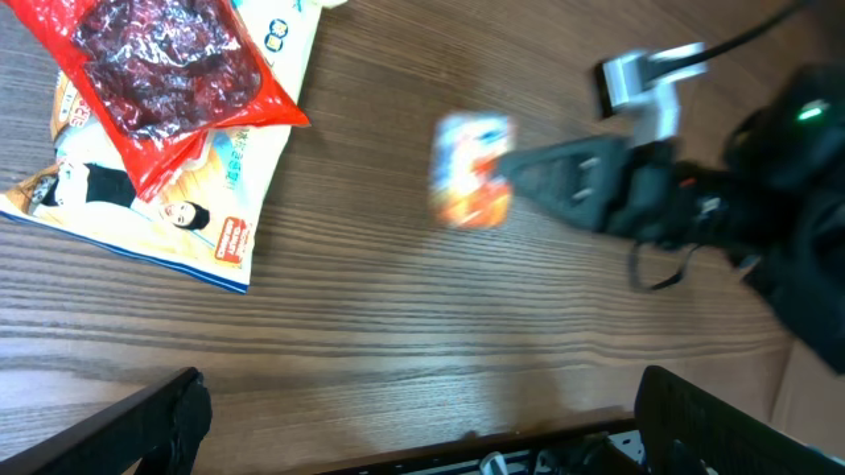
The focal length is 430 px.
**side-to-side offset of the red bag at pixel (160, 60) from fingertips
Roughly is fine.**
Left by 14 centimeters.

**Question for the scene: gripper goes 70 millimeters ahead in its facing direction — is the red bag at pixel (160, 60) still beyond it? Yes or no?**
Yes.

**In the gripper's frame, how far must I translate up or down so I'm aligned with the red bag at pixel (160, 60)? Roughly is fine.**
Up by 6 centimeters.

